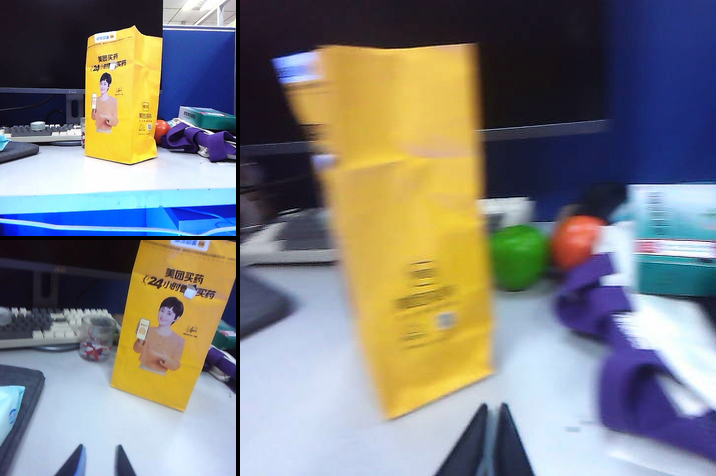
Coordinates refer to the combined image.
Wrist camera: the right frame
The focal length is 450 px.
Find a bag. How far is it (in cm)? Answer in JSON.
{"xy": [409, 218], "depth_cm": 32.7}
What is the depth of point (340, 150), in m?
0.294
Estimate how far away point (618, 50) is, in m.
0.635
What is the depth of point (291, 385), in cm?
42.9
